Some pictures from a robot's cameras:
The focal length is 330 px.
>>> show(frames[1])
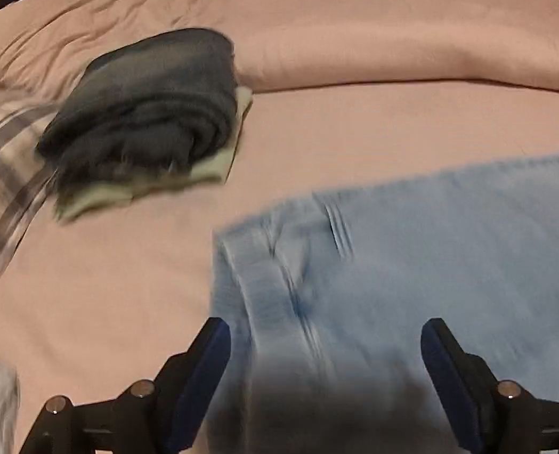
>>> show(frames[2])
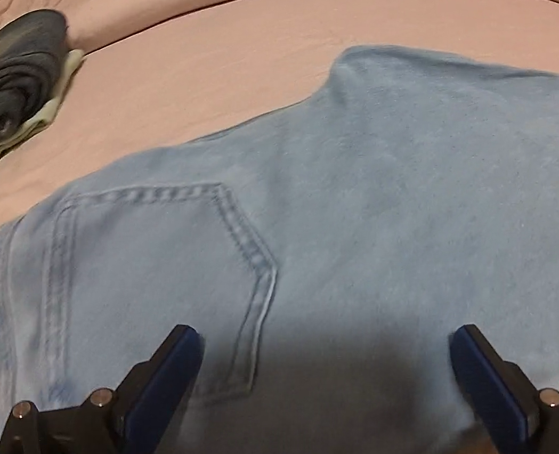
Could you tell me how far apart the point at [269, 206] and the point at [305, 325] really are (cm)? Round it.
6 cm
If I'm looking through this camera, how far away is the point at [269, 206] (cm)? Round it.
16 cm
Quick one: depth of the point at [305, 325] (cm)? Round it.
13 cm
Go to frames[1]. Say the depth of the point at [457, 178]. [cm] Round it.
25 cm
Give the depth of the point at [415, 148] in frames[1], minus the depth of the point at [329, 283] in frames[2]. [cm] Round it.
16 cm
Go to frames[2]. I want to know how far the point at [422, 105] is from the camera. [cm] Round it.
19 cm
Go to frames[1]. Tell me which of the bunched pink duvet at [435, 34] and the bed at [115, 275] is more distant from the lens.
The bunched pink duvet
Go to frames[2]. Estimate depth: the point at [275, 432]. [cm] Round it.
11 cm
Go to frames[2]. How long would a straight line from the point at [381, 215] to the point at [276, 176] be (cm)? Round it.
6 cm
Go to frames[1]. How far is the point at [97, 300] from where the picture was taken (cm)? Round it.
24 cm
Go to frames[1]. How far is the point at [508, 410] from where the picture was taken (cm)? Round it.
6 cm
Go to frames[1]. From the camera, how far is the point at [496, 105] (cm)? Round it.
33 cm
